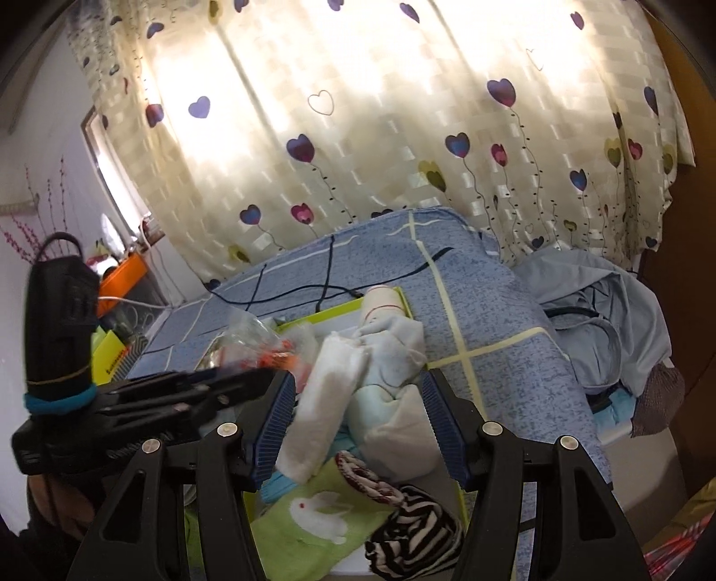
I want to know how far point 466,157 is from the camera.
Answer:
approx. 0.415 meters
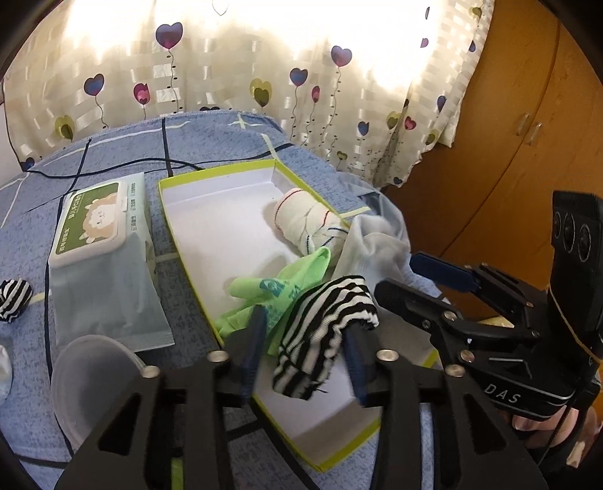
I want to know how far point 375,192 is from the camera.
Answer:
approx. 0.646 meters
